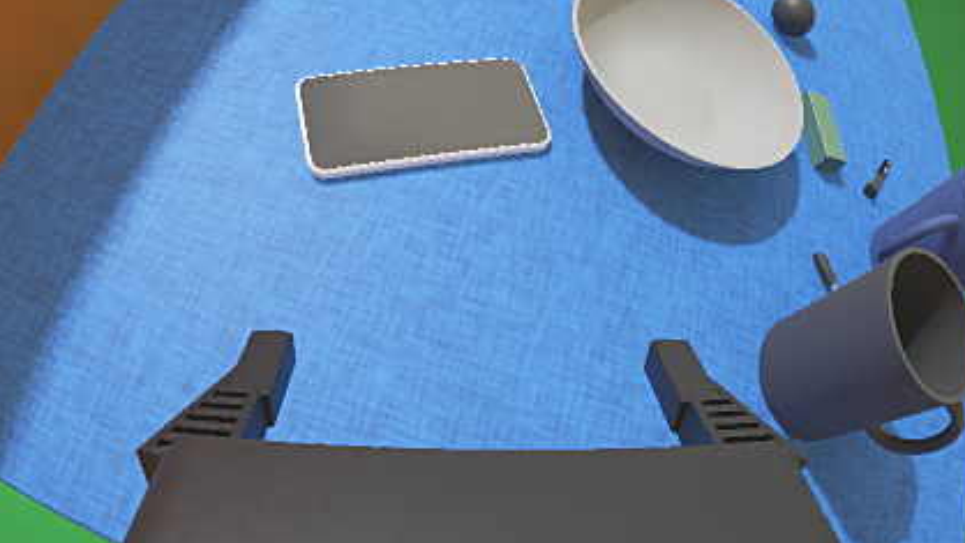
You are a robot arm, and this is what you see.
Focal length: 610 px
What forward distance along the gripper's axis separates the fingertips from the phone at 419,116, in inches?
9.5 inches

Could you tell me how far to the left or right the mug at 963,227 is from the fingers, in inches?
right: 13.3 inches

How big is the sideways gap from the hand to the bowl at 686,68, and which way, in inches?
right: 7.0 inches

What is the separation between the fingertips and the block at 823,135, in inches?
16.1 inches

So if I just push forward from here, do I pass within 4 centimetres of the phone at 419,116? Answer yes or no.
yes

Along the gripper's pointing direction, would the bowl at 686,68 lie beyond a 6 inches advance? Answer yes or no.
yes

